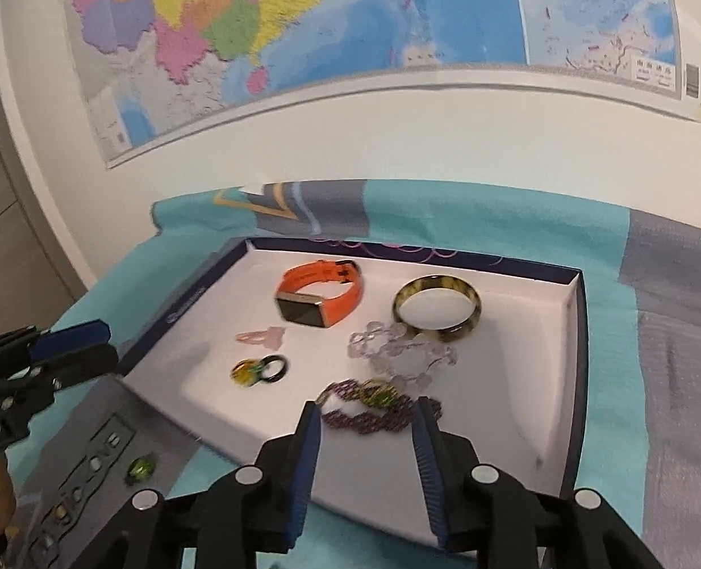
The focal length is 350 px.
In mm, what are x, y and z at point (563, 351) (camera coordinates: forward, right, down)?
(184, 132, 39)

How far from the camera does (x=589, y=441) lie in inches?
5.30

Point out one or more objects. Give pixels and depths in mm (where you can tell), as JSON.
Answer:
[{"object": "purple bead bracelet", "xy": [363, 423]}, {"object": "green-gold ring", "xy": [380, 395]}, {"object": "white tray", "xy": [522, 375], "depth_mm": 179}]

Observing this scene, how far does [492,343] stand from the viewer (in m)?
0.202

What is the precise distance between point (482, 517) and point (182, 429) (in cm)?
18.7

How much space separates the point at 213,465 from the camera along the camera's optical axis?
0.175 metres

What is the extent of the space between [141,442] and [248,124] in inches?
14.12

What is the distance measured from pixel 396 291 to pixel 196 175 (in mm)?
397

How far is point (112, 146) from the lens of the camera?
55.3cm

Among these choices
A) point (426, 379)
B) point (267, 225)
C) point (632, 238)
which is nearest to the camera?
point (426, 379)

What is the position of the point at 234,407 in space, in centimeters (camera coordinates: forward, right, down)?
(20.6, -7.6, 7.8)

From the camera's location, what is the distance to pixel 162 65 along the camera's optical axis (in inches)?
14.70

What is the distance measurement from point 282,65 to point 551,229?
1.017 ft

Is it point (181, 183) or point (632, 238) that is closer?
point (632, 238)

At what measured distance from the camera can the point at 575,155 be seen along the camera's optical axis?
0.234m

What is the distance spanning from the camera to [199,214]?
1.611 ft

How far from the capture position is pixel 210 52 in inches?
13.13

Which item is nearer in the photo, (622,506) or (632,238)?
(622,506)
